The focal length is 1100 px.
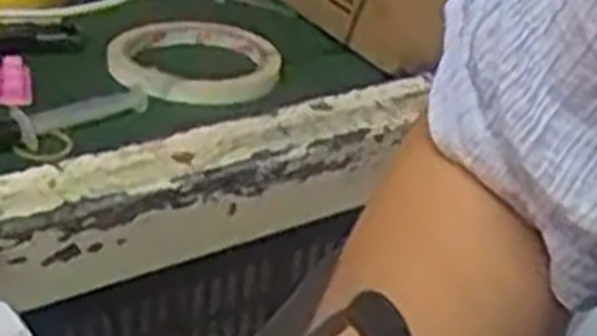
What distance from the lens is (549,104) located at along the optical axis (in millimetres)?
349

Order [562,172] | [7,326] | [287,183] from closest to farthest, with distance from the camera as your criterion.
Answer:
1. [562,172]
2. [7,326]
3. [287,183]

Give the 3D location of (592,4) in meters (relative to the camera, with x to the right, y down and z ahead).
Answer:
(0.085, -0.047, 0.322)

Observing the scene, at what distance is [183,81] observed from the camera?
2.066ft

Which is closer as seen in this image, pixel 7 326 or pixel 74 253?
pixel 7 326

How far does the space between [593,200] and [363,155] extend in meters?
0.24

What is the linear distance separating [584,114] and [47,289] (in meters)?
0.26

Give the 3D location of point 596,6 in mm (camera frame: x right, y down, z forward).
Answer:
(85, -46, 320)

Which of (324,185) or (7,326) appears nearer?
(7,326)

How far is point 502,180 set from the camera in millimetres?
377

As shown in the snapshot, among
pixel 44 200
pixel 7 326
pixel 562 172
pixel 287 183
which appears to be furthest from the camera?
pixel 287 183

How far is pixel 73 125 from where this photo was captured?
57.3 cm

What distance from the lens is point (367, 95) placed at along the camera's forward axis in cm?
62.0

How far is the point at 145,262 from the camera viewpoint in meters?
0.52

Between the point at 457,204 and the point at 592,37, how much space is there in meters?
0.09

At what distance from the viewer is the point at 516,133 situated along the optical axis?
34.6cm

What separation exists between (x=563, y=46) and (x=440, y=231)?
0.264 feet

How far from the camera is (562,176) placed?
346 millimetres

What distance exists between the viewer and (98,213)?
1.613 feet

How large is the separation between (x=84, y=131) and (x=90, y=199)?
3.37 inches

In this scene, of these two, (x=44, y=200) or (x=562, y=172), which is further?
(x=44, y=200)

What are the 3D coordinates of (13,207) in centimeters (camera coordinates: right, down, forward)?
(-12.5, 1.7, 48.1)

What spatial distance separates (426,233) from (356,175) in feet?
0.65
